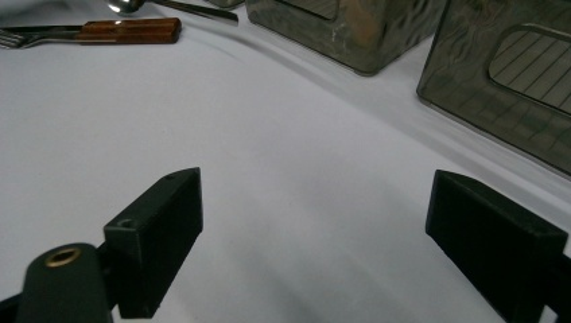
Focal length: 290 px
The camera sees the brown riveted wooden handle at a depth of 27.3 centimetres.
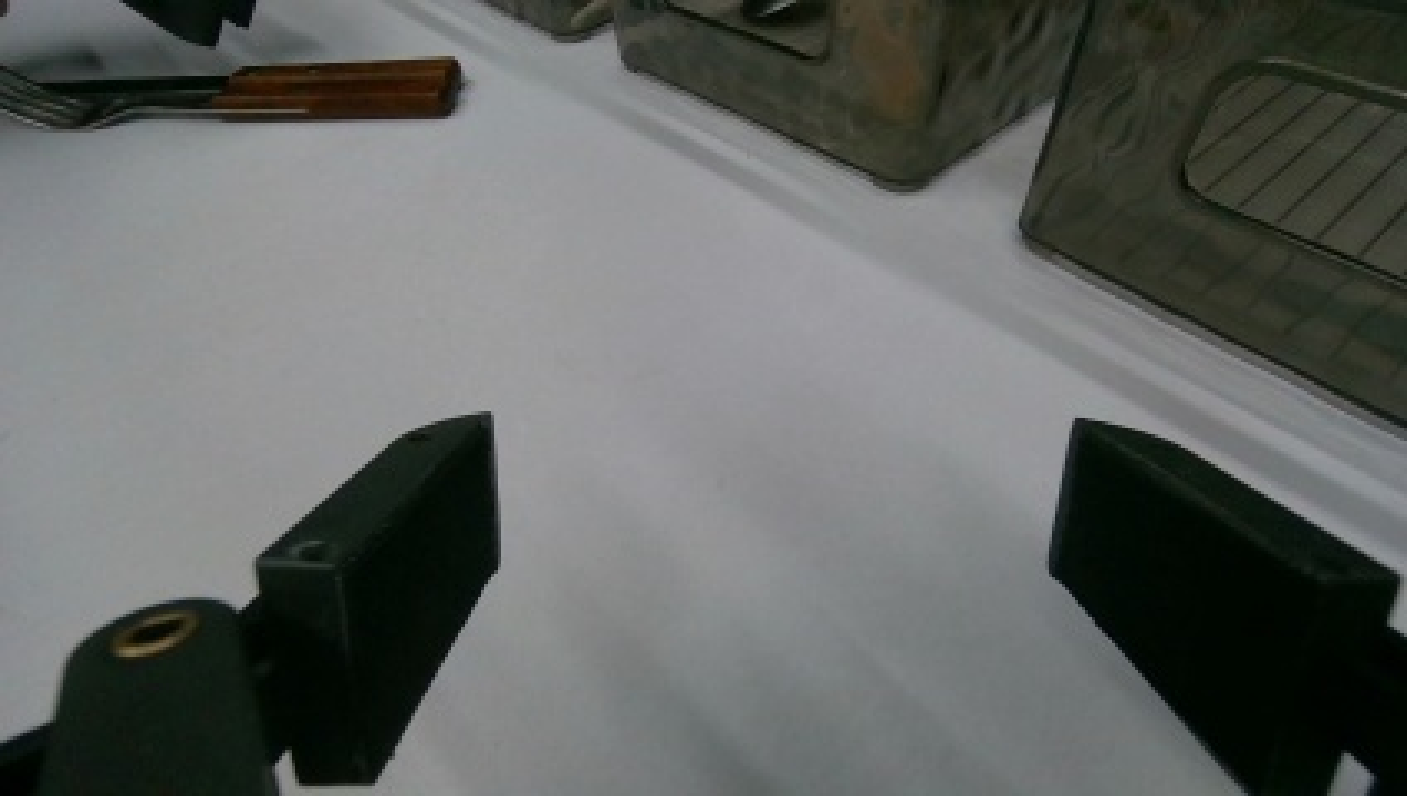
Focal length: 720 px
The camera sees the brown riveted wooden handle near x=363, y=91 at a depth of 28.1 centimetres.
